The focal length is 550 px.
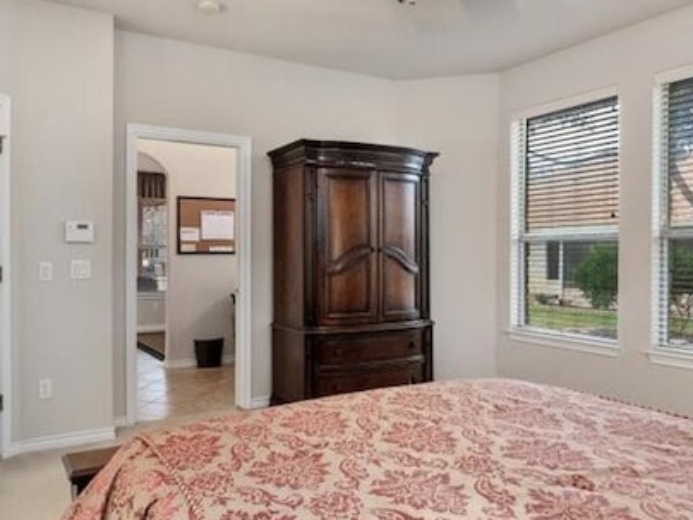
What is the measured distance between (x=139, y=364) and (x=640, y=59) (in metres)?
5.43

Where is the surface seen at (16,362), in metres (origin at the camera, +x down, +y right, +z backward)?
(0.63, -2.03, -3.12)

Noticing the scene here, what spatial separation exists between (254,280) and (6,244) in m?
1.78

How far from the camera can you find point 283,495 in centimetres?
113

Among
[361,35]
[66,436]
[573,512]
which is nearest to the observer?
[573,512]

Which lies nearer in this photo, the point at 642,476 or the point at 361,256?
the point at 642,476

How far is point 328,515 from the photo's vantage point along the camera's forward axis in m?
1.05

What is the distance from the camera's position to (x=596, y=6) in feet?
11.9

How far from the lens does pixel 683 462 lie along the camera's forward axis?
1.48 meters

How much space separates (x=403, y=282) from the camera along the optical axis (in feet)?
14.0

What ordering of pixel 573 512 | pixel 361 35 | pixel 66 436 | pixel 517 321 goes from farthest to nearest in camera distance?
pixel 517 321
pixel 361 35
pixel 66 436
pixel 573 512

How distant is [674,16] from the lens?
3750 mm

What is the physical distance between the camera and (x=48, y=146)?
10.7 feet

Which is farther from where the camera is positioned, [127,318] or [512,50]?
[512,50]

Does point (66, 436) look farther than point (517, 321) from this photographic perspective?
No

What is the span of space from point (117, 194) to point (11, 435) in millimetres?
1686

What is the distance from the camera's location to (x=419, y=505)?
1.12m

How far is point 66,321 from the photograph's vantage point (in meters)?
3.31

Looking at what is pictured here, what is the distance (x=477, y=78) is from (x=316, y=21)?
5.83 ft

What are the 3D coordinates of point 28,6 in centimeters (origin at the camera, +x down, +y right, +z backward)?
(-157, -196, -320)

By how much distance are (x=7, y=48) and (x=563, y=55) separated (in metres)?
3.87

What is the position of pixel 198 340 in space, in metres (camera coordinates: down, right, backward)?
(0.92, -1.69, -6.01)

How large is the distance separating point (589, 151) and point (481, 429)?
3209mm
